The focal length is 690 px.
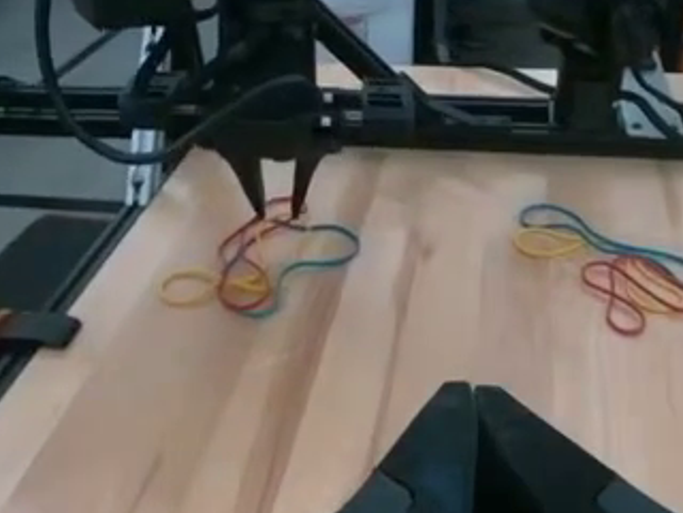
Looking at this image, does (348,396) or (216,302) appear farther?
(216,302)

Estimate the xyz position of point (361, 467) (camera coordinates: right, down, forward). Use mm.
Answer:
(11, 111, 360)

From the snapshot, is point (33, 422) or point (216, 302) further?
point (216, 302)

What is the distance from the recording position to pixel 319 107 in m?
0.389

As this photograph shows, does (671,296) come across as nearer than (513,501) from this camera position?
No

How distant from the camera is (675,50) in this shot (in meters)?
1.872

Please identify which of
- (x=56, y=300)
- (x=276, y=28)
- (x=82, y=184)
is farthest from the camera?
(x=82, y=184)

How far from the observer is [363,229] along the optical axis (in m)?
0.532

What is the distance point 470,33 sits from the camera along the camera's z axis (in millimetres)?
2674

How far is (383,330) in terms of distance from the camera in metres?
0.440

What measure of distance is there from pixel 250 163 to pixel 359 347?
139 millimetres

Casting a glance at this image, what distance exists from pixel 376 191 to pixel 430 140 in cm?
8.2

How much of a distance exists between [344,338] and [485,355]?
0.089 meters

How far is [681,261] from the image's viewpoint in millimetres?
466

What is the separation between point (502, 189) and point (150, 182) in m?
0.290

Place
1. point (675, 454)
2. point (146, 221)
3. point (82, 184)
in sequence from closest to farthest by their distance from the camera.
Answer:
point (675, 454) < point (146, 221) < point (82, 184)

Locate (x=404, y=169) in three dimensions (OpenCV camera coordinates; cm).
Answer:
(5.6, -7.4, 59.7)

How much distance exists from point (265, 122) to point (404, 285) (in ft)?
0.508

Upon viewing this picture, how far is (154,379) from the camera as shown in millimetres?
426

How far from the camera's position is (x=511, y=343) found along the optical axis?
420 mm

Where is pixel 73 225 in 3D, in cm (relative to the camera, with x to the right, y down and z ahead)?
(-71.7, -8.1, 195.7)

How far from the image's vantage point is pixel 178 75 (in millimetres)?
447

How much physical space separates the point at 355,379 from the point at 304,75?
180 mm
